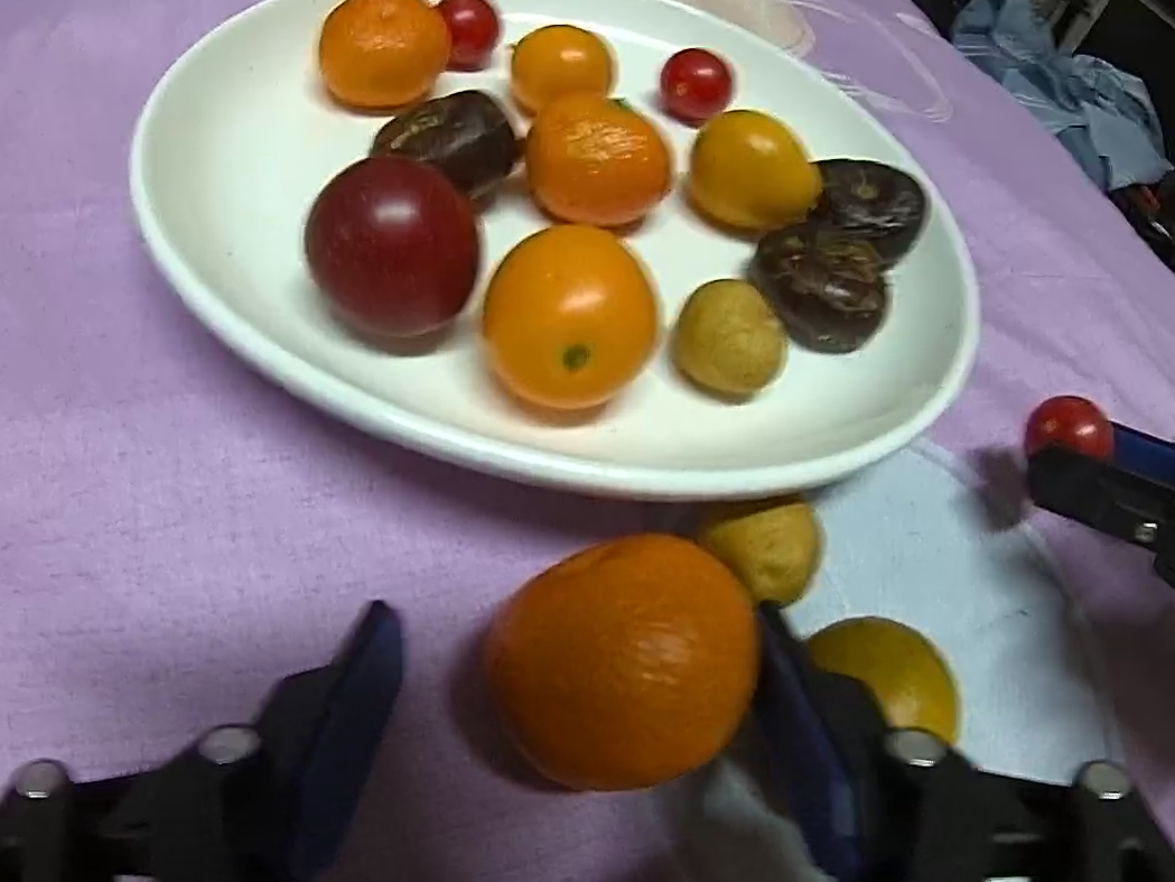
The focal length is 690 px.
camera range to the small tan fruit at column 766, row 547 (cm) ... 13.2
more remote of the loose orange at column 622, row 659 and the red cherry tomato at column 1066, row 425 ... red cherry tomato
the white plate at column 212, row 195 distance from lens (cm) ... 15.6
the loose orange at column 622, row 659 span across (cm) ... 4.2
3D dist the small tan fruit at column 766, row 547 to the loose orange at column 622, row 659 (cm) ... 5.2
